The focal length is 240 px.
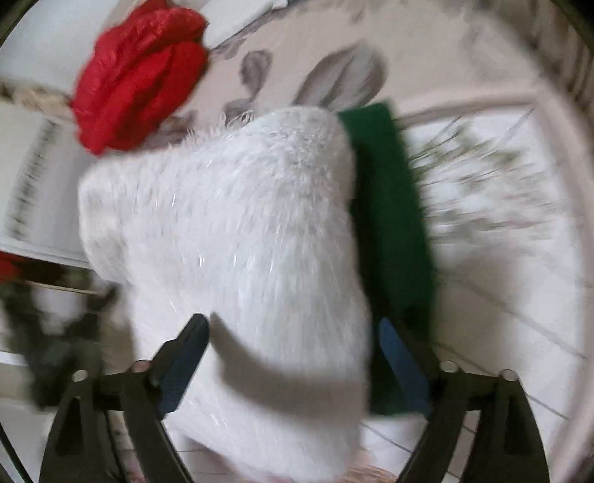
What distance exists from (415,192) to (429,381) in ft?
0.52

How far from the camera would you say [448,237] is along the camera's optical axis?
169 millimetres

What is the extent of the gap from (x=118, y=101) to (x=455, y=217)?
886mm

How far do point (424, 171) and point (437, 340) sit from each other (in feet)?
0.49

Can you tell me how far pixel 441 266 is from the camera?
0.554 feet

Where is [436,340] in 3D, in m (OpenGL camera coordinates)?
(0.118, -0.082, -0.163)

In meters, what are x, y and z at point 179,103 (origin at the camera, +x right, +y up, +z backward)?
(-0.364, 0.435, -0.587)

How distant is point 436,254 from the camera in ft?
0.57

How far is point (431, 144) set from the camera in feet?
0.61

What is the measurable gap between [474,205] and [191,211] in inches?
8.41

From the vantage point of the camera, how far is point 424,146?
190 mm

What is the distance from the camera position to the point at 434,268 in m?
0.17

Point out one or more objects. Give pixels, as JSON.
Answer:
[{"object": "wide green strip", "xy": [393, 229]}]

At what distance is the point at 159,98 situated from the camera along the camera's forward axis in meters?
0.54

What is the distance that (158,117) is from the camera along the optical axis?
1.971 ft
